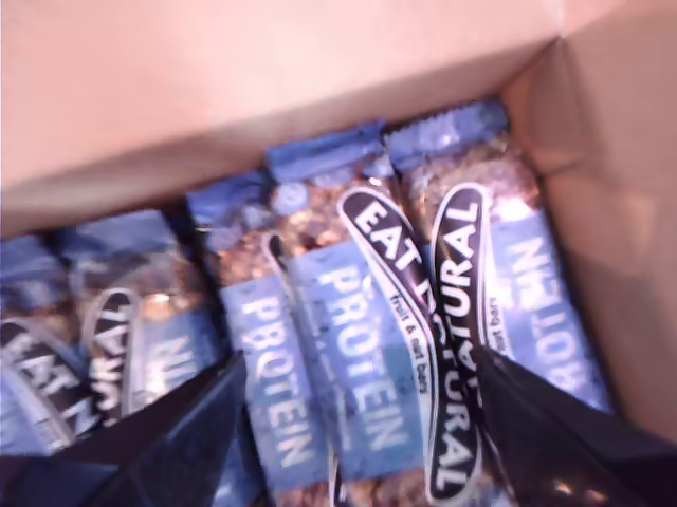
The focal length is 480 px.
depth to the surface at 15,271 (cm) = 15
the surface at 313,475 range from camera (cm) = 15
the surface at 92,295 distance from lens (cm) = 15
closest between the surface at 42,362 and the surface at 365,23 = surface at 365,23
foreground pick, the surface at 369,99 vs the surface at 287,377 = surface at 369,99
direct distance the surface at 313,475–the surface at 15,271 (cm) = 11
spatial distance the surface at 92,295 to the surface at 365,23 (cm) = 12
